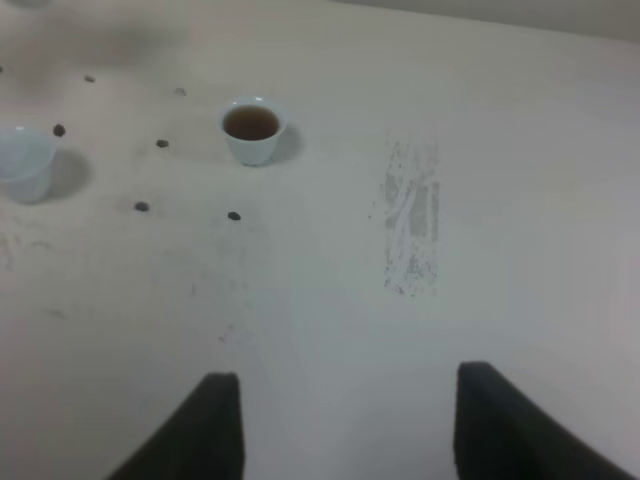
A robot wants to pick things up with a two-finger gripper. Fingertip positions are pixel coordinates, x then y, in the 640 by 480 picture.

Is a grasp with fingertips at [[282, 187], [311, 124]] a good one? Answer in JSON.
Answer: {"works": false, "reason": "slips"}

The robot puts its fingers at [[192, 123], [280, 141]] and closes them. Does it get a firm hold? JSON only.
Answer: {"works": false, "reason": "finger_hits_object"}

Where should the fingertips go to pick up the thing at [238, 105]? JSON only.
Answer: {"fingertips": [[206, 149], [302, 144]]}

